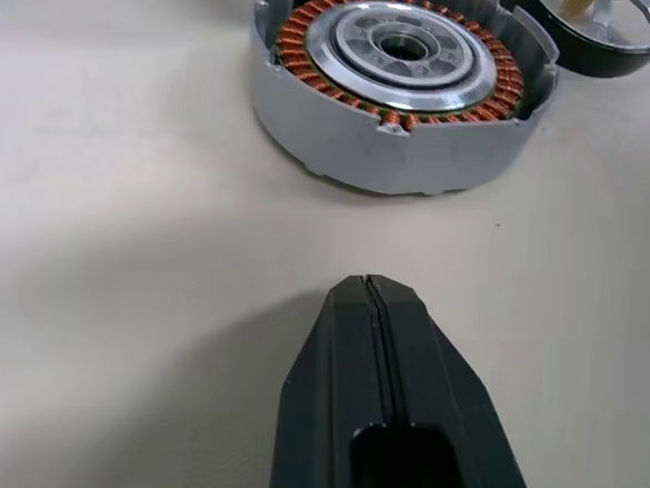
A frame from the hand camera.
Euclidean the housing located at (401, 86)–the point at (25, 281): 10.7 centimetres
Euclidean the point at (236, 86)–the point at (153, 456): 11.6 centimetres
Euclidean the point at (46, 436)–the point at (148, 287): 3.5 centimetres
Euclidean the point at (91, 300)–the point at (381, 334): 6.8 centimetres
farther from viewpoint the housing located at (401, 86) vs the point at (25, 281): the housing located at (401, 86)
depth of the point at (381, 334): 7.0 centimetres
